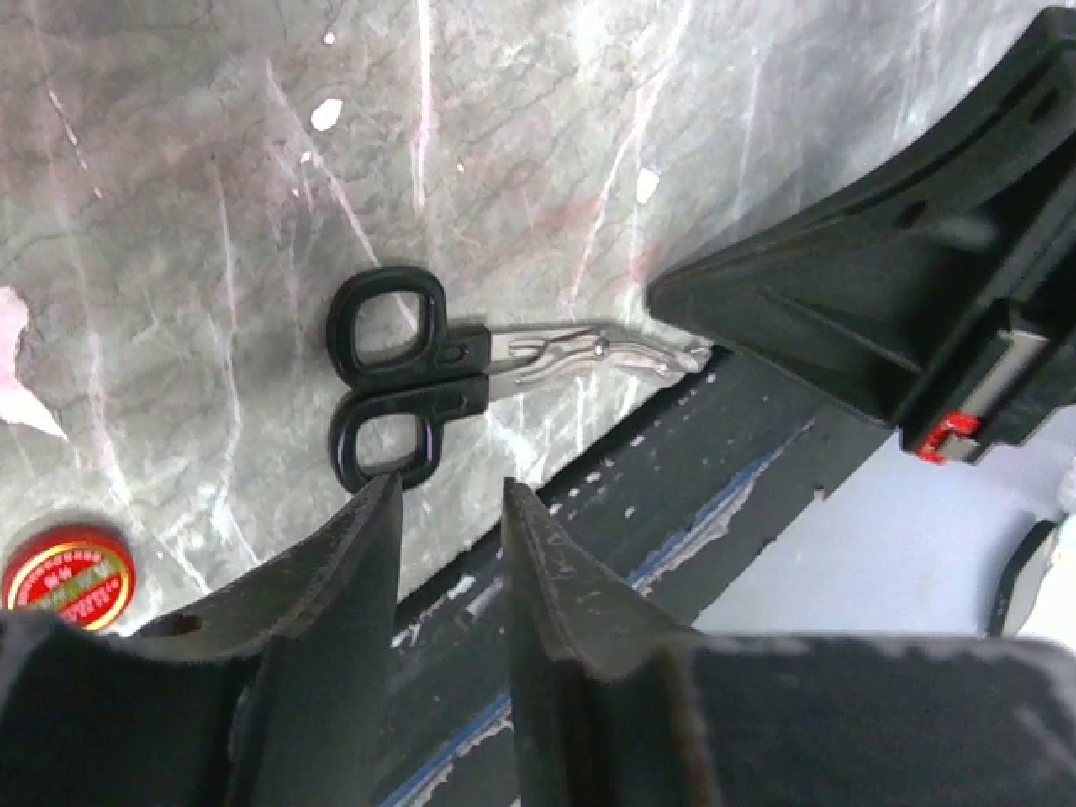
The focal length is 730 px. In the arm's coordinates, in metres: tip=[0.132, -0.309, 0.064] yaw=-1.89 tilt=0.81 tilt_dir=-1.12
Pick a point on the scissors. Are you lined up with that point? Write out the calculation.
Scissors: pixel (469, 365)
Going straight down, the gripper lands at: (340, 421)
Error right in the image ≈ 0.038 m
Error up in the image ≈ 0.009 m
Image right, in the arm's axes = (cos(yaw), sin(yaw)) = (cos(-1.89), sin(-1.89)) = (-0.314, -0.949)
Image up, in the arm's axes = (-sin(yaw), cos(yaw)) = (0.949, -0.314)
Move = error right × image right + error up × image up = 0.038 × (-0.314, -0.949) + 0.009 × (0.949, -0.314) = (-0.003, -0.039) m
Goal = tip + move = (0.132, -0.309) + (-0.003, -0.039) = (0.129, -0.348) m
Distance to move = √((-0.003)² + (-0.039)²) = 0.039 m
Lined up (within 0.02 m)? 0.039 ≥ 0.02, so no
